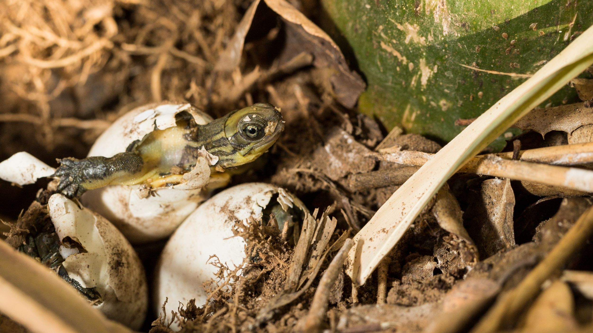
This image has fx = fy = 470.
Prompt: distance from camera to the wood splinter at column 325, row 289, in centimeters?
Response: about 6.8 cm

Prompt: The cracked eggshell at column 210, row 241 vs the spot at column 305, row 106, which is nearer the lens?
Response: the cracked eggshell at column 210, row 241

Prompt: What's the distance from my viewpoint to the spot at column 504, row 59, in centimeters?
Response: about 8.2 cm

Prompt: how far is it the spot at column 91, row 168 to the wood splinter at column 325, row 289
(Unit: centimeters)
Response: about 5.2 cm

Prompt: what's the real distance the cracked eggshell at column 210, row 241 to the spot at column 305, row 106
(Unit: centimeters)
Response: about 4.0 cm

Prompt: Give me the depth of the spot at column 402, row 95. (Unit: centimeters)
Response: about 9.9 cm

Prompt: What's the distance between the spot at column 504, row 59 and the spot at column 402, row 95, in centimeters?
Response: about 2.2 cm

